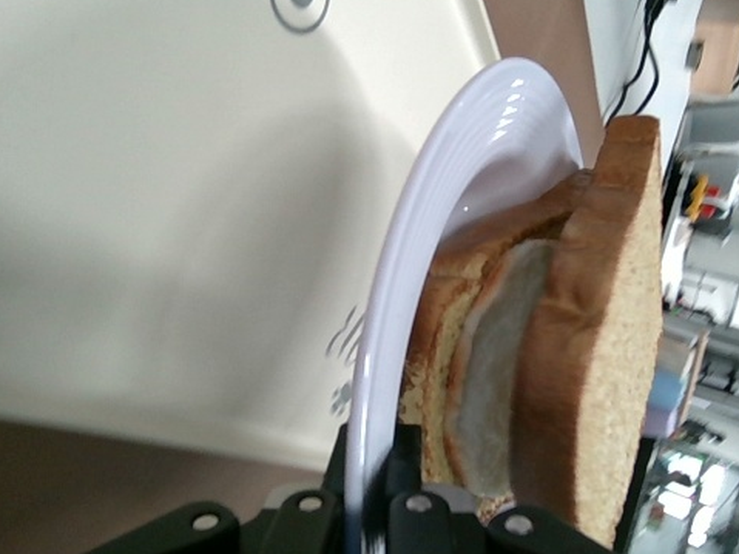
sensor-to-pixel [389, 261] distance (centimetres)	12.6
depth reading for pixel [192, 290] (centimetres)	22.2
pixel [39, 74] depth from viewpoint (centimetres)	15.8
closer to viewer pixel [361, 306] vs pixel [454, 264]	pixel [454, 264]
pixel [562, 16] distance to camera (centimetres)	48.1
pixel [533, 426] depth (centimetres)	15.6
